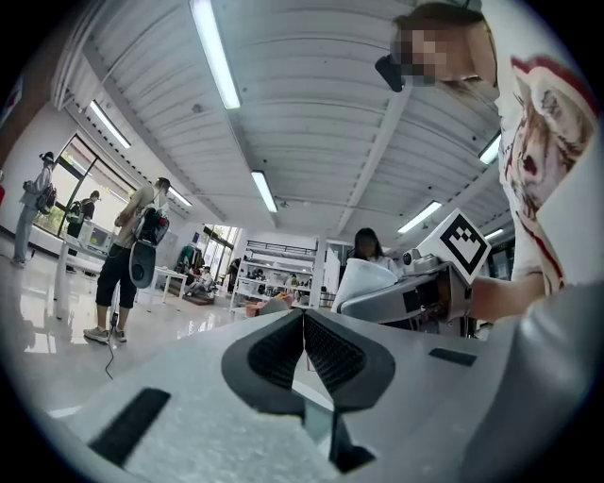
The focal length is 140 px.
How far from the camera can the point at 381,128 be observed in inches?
53.11

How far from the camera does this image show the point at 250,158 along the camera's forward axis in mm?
2098

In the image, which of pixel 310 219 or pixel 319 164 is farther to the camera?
pixel 310 219

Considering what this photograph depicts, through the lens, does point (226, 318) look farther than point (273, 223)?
No

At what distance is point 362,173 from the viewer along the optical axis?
2.09 m

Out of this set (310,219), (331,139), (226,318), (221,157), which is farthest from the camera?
(310,219)

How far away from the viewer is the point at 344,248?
5432 millimetres

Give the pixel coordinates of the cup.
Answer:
[363, 281]

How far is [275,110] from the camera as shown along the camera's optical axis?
139.9 centimetres

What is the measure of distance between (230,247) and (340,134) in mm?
5110

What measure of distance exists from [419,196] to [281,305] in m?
3.23

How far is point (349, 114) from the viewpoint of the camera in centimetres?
132.6

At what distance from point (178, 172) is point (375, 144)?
3879 millimetres

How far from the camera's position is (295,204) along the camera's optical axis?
3328 millimetres

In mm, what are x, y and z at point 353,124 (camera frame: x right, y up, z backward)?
(646, 1448, -1441)

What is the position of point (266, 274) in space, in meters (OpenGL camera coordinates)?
(-0.949, -0.939, -3.725)

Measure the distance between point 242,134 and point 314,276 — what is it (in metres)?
3.50

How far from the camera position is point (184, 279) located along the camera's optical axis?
2.44 m
